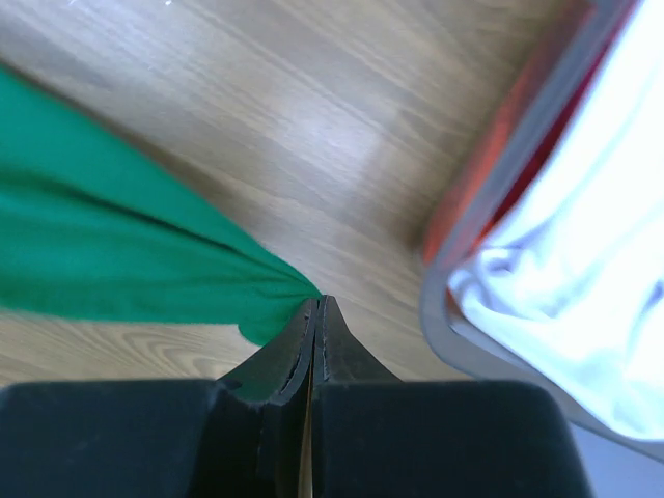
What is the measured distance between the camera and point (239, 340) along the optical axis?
0.909ft

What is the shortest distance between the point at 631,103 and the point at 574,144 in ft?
0.100

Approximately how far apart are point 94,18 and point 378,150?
0.548 feet

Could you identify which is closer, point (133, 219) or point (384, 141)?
point (133, 219)

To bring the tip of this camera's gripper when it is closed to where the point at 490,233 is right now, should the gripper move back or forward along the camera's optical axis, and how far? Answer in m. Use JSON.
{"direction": "forward", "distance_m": 0.069}

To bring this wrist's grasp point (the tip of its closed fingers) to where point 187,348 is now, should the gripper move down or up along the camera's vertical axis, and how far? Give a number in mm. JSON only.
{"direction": "down", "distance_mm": 45}

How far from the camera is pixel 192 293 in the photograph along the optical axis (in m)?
0.247

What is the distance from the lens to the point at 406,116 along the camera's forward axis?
252 millimetres

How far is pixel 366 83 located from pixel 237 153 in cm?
8.7

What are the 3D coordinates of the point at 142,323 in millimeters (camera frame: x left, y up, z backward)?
(122, -45, -260)

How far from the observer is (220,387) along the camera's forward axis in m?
0.036

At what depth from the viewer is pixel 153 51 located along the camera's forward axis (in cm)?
21.6

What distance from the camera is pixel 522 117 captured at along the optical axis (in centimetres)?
17.8

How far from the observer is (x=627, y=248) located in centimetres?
20.6

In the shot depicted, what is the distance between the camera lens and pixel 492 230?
218 mm

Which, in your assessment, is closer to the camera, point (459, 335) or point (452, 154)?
point (459, 335)

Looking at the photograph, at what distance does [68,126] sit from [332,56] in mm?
146

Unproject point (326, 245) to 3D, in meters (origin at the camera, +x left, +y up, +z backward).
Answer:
(0.005, 0.004, -0.268)

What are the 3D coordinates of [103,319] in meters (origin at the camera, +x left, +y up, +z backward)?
(0.141, -0.041, -0.249)

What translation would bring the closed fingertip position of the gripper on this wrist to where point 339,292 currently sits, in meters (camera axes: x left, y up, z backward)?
(-0.009, -0.008, -0.131)

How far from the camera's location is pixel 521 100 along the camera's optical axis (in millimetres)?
230

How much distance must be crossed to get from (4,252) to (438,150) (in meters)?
0.261

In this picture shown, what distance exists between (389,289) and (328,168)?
9.5 cm

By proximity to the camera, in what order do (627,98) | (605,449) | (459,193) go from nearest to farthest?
(627,98) → (459,193) → (605,449)

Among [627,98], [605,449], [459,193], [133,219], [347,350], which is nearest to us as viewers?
[347,350]

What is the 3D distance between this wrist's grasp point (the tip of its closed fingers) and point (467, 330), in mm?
104

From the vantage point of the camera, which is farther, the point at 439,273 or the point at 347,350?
the point at 439,273
